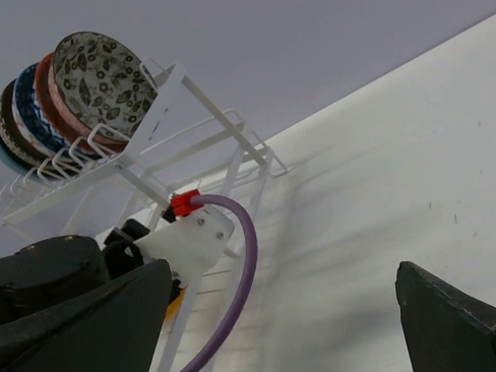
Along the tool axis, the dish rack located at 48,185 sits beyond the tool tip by 246 millimetres.
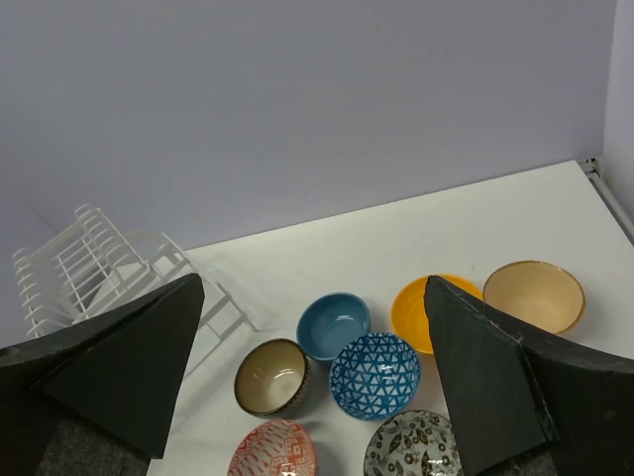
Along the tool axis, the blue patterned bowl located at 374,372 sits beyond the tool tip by 118 millimetres.
